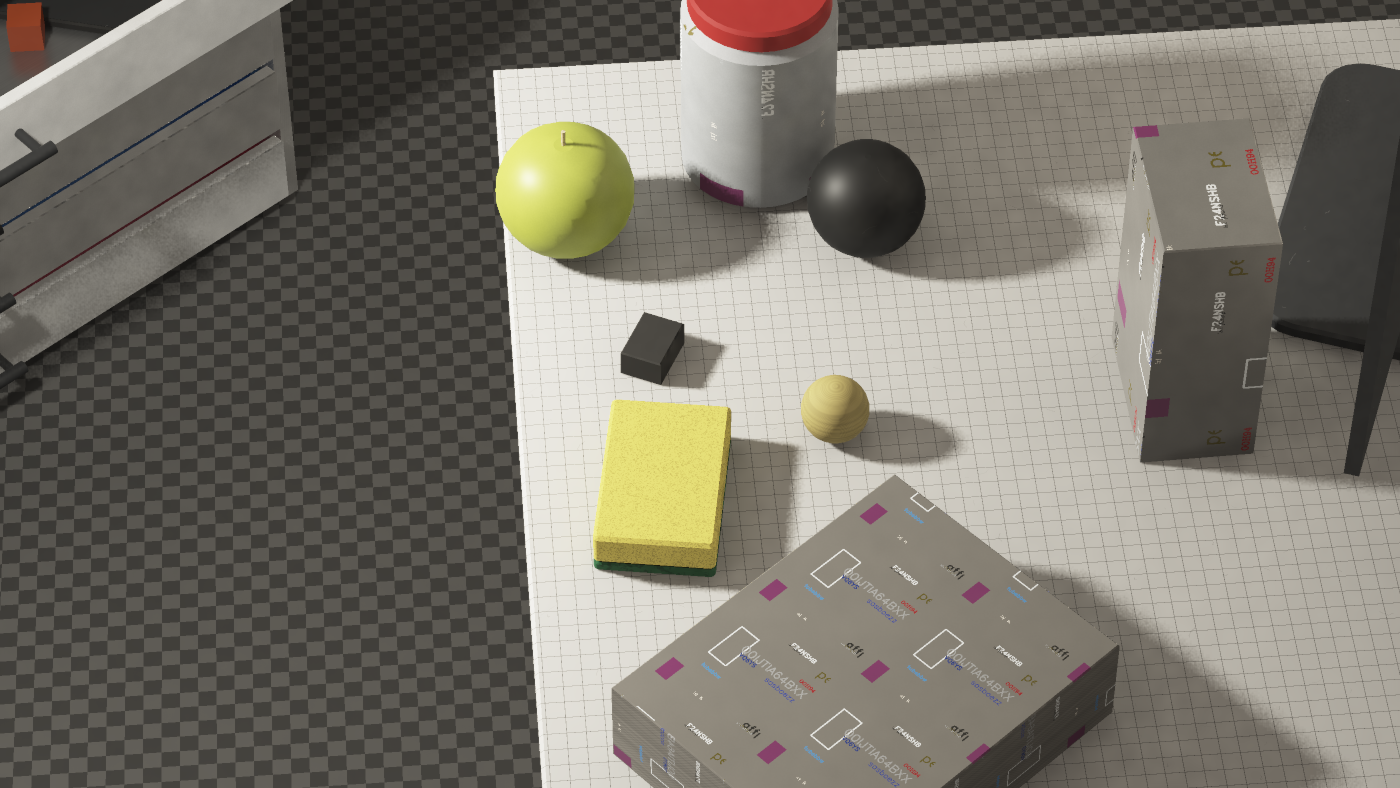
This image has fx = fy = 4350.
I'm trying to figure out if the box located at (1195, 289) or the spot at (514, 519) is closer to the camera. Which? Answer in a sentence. Looking at the box located at (1195, 289) and the spot at (514, 519), the camera sits closer to the box located at (1195, 289).
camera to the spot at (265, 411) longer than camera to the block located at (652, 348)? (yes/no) Yes
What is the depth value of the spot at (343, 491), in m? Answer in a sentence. The depth of the spot at (343, 491) is 3.55m.
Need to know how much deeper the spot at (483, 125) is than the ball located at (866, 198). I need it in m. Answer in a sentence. The spot at (483, 125) is farther from the camera than the ball located at (866, 198) by 1.42m.
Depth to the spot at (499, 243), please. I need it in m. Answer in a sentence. From the viewpoint of this photo, the spot at (499, 243) is 3.73m away.
